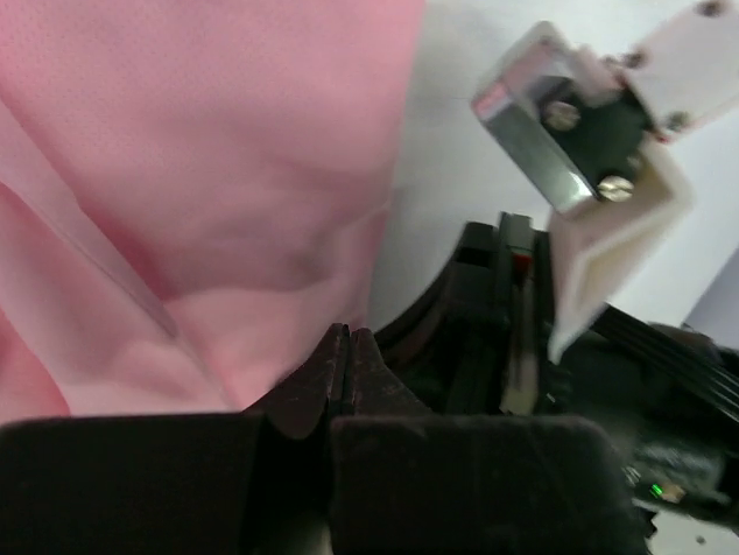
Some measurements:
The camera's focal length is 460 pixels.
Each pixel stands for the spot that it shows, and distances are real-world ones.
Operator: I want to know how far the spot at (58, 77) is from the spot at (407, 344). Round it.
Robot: Approximately 0.12m
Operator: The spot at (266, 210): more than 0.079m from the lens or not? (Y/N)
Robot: Y
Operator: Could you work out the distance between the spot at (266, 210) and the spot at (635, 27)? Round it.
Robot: Approximately 0.19m
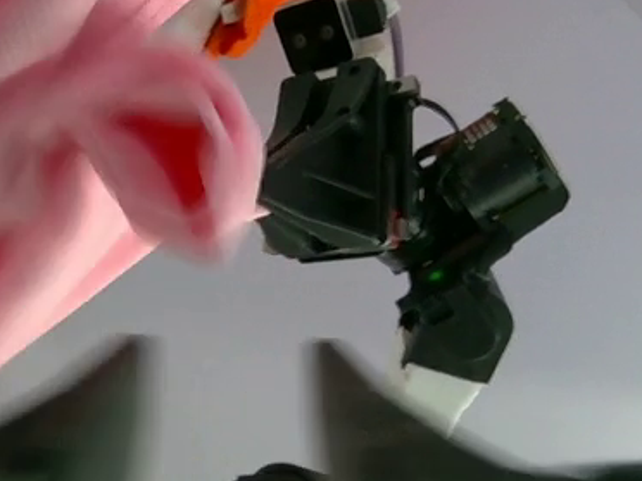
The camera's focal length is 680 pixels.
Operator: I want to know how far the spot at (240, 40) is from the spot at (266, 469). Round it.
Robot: Approximately 0.37m
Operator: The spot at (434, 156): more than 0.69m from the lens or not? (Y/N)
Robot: N
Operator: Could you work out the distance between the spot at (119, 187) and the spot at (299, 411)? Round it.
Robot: Approximately 0.77m
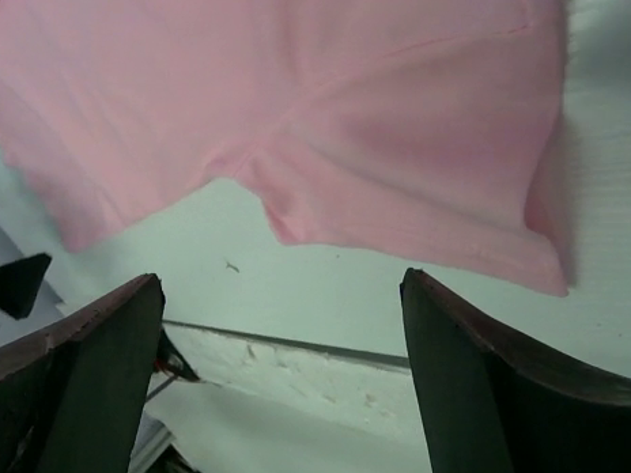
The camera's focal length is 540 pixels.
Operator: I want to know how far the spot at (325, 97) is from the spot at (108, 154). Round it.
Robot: Approximately 0.23m
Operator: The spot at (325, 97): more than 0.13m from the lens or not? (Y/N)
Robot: Y
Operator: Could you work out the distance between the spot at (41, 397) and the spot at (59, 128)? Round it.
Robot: Approximately 0.39m
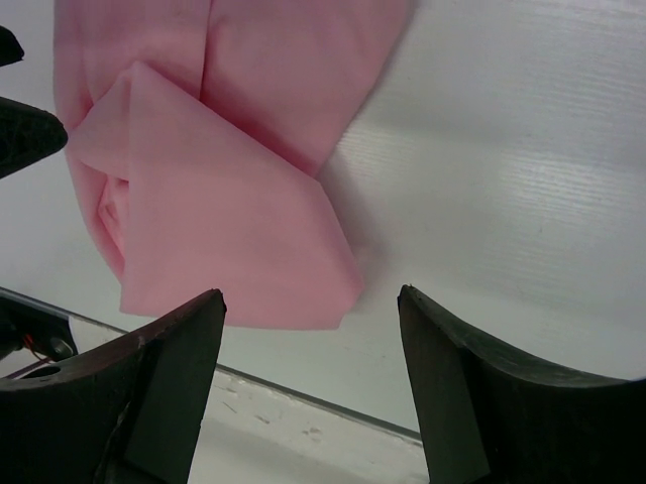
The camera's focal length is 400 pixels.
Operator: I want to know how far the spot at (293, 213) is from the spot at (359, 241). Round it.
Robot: Approximately 0.06m
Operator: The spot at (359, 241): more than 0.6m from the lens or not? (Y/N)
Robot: N
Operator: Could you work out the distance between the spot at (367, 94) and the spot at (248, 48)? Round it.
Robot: Approximately 0.06m
